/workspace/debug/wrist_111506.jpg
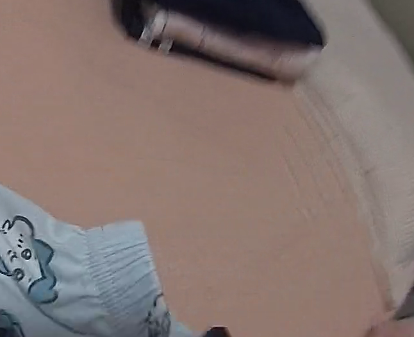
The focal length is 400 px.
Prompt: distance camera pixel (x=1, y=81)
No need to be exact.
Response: approx. 19 cm

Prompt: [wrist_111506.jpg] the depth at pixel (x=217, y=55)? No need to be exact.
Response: approx. 34 cm

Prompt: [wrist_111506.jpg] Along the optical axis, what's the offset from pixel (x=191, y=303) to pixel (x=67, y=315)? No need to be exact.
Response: approx. -7 cm

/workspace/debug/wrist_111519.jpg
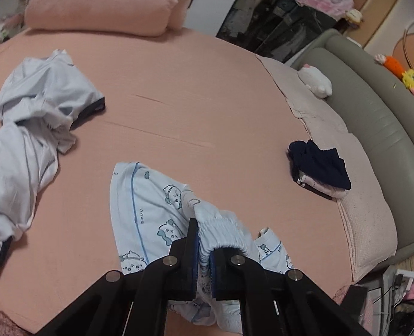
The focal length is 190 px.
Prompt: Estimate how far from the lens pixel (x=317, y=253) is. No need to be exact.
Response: approx. 31 cm

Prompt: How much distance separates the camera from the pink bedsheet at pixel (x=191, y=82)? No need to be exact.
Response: approx. 48 cm

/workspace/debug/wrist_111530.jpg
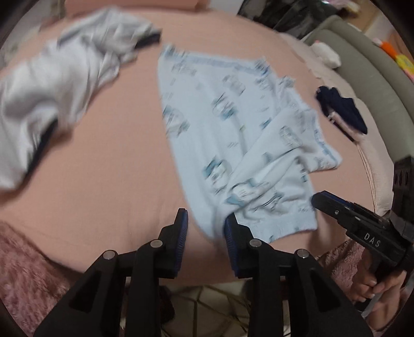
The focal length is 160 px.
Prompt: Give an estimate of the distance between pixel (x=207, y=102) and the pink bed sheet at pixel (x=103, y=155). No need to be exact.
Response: approx. 14 cm

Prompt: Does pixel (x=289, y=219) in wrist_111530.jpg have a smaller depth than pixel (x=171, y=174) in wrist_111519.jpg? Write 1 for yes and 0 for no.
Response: 1

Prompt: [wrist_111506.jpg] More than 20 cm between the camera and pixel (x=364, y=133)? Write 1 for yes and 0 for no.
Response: 1

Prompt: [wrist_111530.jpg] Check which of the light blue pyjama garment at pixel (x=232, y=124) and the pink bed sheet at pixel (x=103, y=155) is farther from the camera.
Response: the light blue pyjama garment

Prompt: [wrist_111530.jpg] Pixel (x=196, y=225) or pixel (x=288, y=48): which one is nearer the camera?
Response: pixel (x=196, y=225)

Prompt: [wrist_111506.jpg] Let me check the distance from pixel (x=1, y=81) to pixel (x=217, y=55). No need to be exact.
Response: approx. 19 cm

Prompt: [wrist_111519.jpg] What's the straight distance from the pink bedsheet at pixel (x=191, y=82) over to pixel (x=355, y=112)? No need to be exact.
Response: approx. 87 cm

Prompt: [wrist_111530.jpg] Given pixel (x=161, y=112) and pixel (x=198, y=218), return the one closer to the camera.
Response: pixel (x=198, y=218)

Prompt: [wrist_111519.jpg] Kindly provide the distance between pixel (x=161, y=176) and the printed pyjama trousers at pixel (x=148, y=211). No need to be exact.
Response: approx. 6 cm

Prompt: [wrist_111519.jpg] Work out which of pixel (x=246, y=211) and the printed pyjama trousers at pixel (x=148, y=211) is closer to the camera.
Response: the printed pyjama trousers at pixel (x=148, y=211)

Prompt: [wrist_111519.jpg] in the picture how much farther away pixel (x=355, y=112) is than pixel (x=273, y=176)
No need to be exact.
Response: approx. 33 cm

